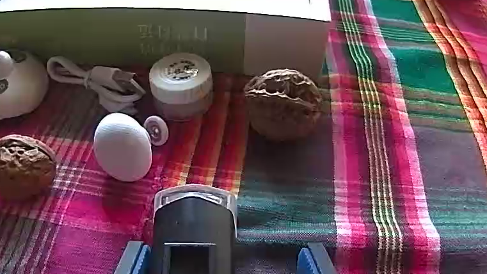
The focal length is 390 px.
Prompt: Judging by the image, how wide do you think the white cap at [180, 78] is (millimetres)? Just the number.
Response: 26

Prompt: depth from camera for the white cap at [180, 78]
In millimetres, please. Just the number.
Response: 163

